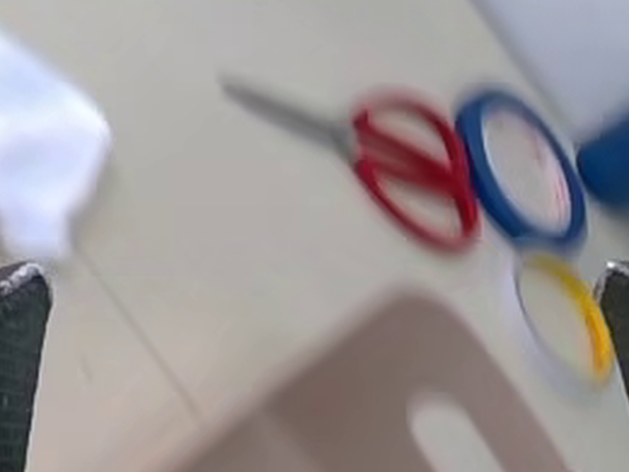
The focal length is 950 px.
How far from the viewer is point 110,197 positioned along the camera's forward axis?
387 millimetres

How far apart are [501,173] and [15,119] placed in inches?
13.41

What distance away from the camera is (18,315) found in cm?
9.3

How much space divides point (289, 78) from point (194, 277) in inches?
5.81

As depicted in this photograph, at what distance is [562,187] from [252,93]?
265 mm

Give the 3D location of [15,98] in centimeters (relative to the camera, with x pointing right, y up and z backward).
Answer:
(-11.9, 5.5, -37.2)

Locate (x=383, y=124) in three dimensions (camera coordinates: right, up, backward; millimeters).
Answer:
(39, 64, -548)

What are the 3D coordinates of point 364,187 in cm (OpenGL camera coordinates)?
(2.6, 2.6, -51.2)

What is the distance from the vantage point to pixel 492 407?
1.149 ft

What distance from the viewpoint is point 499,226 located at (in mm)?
582

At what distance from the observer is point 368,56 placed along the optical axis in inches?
22.17

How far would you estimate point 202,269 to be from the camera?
0.408m

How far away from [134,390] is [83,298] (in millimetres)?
39

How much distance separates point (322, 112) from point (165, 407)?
0.209 metres

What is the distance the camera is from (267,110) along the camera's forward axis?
482 millimetres

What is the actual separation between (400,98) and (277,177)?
126 mm

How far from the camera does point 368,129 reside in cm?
52.6

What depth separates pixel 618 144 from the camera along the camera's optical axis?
0.651m
